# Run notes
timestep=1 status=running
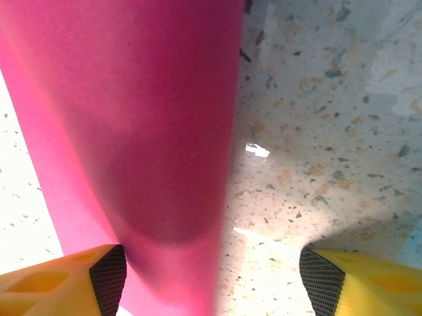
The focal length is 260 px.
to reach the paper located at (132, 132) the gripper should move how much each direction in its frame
2.1 centimeters left, then 5.1 centimeters up, then 0.9 centimeters back
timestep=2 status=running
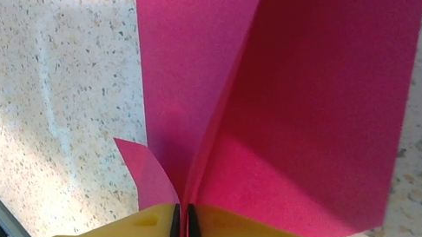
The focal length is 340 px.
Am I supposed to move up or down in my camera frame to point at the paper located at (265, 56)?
Up
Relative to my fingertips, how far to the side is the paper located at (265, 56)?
2.3 centimeters right
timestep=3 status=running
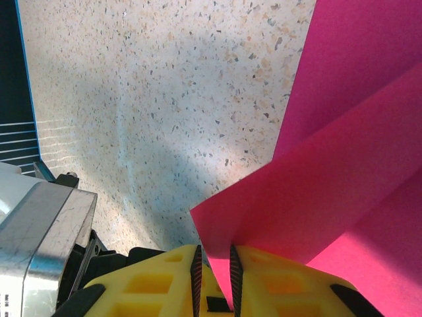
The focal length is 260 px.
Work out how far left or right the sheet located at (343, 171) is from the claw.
3.9 centimeters right
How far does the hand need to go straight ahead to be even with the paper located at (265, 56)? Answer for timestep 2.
2.5 centimeters
